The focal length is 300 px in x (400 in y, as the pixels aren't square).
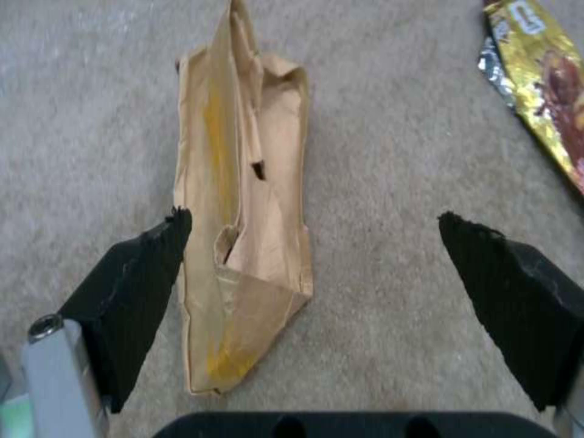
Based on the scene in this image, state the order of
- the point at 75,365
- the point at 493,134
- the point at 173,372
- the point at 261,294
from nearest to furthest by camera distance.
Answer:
the point at 75,365
the point at 261,294
the point at 173,372
the point at 493,134

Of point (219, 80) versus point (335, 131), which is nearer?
point (219, 80)

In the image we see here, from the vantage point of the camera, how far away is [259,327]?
0.549ft

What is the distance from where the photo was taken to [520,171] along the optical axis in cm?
23.7

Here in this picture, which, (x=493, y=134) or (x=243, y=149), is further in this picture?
(x=493, y=134)

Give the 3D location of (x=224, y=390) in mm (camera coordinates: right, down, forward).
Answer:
(-40, 77, 177)

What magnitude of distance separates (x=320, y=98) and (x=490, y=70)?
15.5cm

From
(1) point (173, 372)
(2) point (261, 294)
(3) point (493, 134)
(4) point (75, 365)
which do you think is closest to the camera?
(4) point (75, 365)

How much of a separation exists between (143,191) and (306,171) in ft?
0.423

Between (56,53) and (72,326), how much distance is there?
0.297 m

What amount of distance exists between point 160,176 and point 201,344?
113 mm

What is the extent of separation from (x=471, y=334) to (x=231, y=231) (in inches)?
6.71

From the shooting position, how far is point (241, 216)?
0.161m

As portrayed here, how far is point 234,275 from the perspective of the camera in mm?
153

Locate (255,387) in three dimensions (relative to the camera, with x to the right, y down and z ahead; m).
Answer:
(-0.024, 0.082, 0.193)

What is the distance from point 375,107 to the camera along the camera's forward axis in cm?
25.4

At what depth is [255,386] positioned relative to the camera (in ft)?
0.634

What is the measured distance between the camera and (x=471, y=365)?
196 millimetres

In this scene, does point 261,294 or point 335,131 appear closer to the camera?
point 261,294

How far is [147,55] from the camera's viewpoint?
0.270 m

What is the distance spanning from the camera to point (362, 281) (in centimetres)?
21.2

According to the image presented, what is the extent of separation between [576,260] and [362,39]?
215 millimetres

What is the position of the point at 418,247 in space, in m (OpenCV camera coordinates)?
(0.094, 0.015, 0.219)
